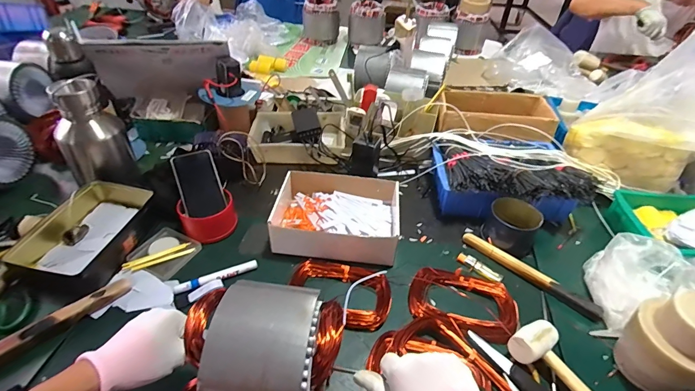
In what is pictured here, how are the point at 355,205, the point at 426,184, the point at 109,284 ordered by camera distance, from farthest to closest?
the point at 426,184 → the point at 355,205 → the point at 109,284

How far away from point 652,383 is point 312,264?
0.55 metres

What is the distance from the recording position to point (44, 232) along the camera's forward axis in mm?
650

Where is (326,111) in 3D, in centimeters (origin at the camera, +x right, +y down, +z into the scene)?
(-6.3, -24.6, 104.5)

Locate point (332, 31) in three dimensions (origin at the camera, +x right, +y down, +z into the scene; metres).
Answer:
(-0.066, -0.748, 1.618)

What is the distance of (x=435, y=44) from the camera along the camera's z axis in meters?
1.29

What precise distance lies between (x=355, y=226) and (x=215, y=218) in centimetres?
27.5

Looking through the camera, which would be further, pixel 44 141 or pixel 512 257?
pixel 44 141

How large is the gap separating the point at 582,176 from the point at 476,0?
3.479ft

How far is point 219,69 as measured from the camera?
883 mm

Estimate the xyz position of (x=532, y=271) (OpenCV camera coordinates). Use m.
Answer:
(0.347, 0.143, 0.669)

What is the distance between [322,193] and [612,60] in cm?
164.0

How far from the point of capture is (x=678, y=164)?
831mm

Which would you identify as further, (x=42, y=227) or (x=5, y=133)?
(x=5, y=133)

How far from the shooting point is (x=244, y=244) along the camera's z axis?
2.338ft

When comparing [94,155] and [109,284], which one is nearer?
[109,284]

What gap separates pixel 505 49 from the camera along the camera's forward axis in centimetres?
143.8

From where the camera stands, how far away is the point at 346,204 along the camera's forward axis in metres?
0.77

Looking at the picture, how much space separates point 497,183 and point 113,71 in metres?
0.94

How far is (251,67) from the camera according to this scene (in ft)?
4.44

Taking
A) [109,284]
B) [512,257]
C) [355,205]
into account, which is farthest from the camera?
[355,205]

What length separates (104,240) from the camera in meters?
0.68

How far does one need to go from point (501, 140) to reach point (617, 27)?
4.681 feet
